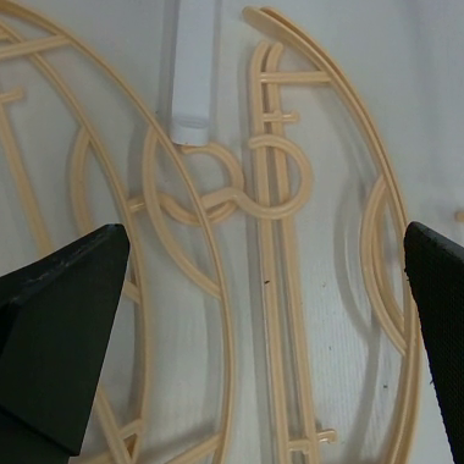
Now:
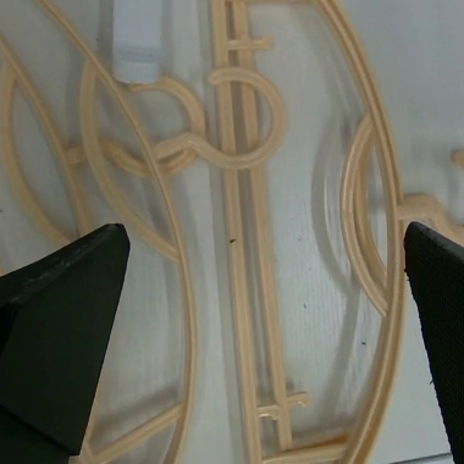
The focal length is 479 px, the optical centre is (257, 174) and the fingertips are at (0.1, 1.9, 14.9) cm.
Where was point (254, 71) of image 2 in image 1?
[285, 138]
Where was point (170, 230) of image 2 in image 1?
[213, 269]
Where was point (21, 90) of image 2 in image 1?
[93, 150]
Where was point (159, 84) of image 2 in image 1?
[207, 148]
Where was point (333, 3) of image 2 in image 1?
[348, 84]
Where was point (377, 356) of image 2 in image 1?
[398, 398]
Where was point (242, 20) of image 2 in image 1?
[275, 98]
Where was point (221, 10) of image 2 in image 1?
[258, 90]
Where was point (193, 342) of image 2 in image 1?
[230, 376]
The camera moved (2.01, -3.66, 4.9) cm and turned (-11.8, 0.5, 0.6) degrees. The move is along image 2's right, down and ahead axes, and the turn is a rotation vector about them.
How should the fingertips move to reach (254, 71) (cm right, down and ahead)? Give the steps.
Match in image 1: (285, 138)
Lens distortion: small
Without the rotation = (285, 138) rotated by (11.8, -0.5, -0.6) degrees = (281, 36)
Parallax in y = 36 - 71 = -35 px
Pixels from centre = 36 - 174 = -138 px
Depth = (focal length × move down - pixels from centre × move ahead) / parallax = (479 × (-3.66) - (-138) × 4.9) / (-35) = (-1753.14 - (-676.2)) / (-35) = -1076.94 / (-35) = 30.8 cm
Right of the camera = (x - centre x) × depth / focal length = (254 - 257) × 30.8 / 479 = -0.2 cm
Down from the camera = (y - centre y) × depth / focal length = (71 - 174) × 30.8 / 479 = -6.6 cm
From the fingertips = (right, down, depth) - fingertips = (-0.2, -6.6, 30.8) - (0.1, 1.9, 14.9) = (-0.3, -8.5, 15.9) cm
Between the fingers? no
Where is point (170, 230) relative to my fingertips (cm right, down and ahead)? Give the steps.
Match in image 1: (213, 269)
Lens distortion: small
Without the rotation = (213, 269) rotated by (11.8, -0.5, -0.6) degrees = (210, 170)
Parallax in y = 170 - 230 = -60 px
Pixels from centre = 170 - 174 = -4 px
Depth = (focal length × move down - pixels from centre × move ahead) / parallax = (479 × (-3.66) - (-4) × 4.9) / (-60) = (-1753.14 - (-19.6)) / (-60) = -1733.54 / (-60) = 28.9 cm
Right of the camera = (x - centre x) × depth / focal length = (170 - 257) × 28.9 / 479 = -5.2 cm
Down from the camera = (y - centre y) × depth / focal length = (230 - 174) × 28.9 / 479 = 3.4 cm
From the fingertips = (right, down, depth) - fingertips = (-5.2, 3.4, 28.9) - (0.1, 1.9, 14.9) = (-5.3, 1.5, 14.0) cm
Between the fingers? no
